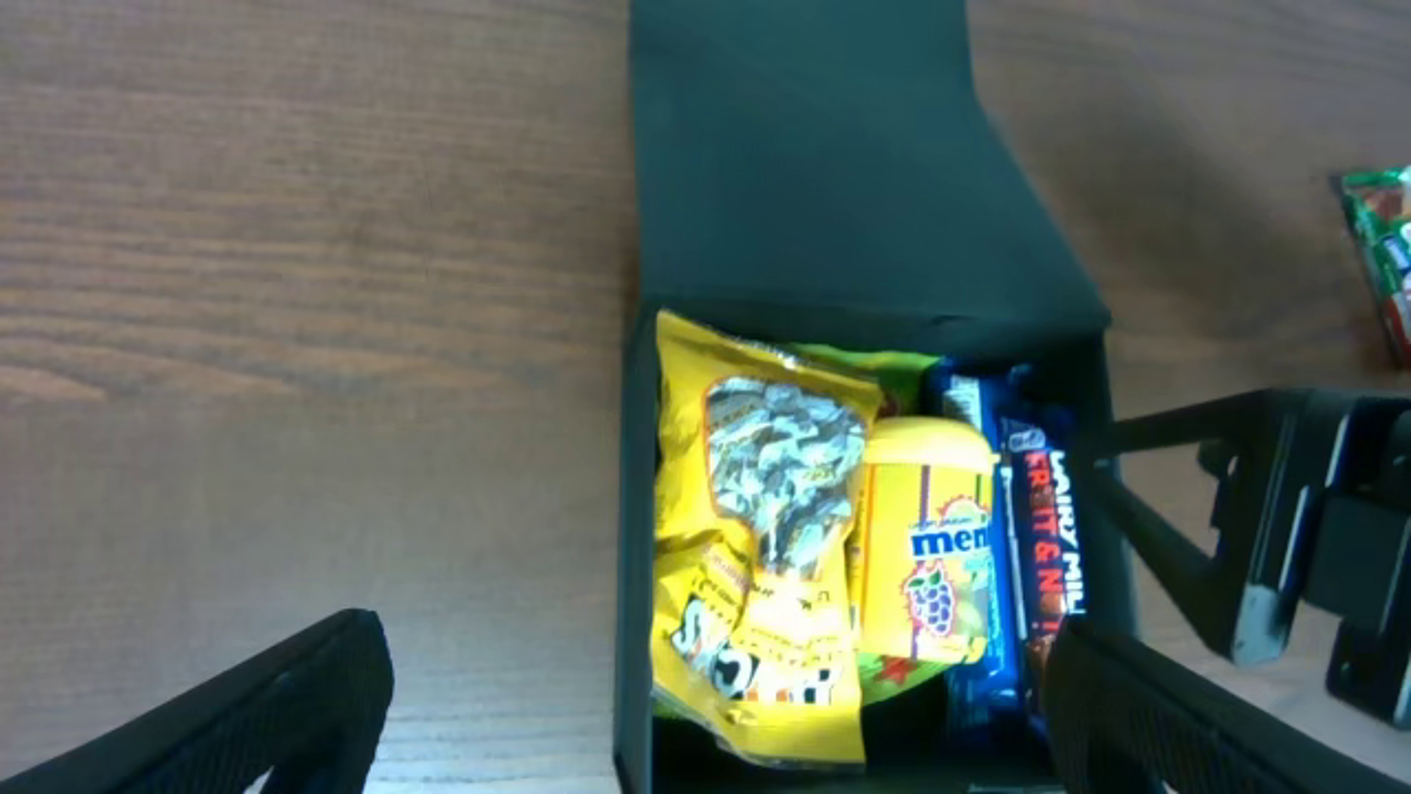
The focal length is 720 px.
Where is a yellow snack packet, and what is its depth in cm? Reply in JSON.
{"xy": [922, 554], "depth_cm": 27.1}
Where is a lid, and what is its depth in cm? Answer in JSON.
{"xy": [834, 195], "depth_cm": 31.8}
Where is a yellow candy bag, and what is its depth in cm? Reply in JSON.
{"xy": [766, 415], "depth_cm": 26.7}
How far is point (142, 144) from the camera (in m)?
0.315
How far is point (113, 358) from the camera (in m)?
0.295
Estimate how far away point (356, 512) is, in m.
0.302
